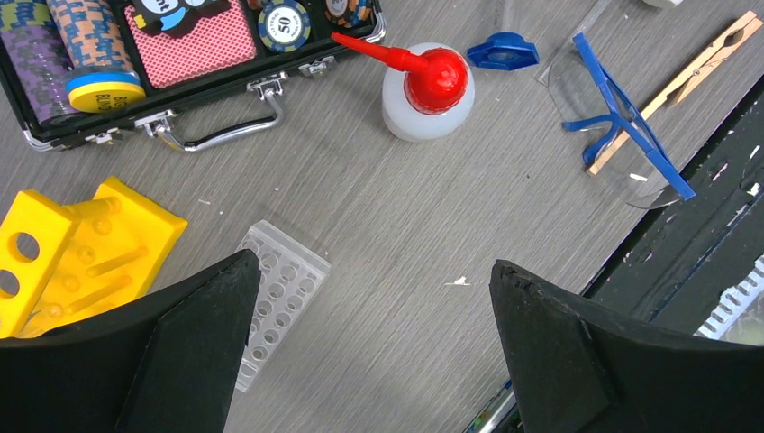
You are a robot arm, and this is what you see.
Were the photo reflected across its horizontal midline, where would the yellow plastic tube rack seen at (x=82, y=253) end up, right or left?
left
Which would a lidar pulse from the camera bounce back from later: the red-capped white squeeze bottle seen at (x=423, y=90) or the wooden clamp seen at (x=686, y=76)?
the wooden clamp
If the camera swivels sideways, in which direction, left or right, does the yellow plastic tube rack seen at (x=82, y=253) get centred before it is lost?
left
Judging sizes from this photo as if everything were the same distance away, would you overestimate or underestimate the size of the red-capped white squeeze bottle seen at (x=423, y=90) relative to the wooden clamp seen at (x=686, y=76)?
overestimate
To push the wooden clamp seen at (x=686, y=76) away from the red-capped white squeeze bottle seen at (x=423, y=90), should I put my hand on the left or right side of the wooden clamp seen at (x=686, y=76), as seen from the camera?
left
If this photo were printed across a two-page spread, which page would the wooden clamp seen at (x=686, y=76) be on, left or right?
right
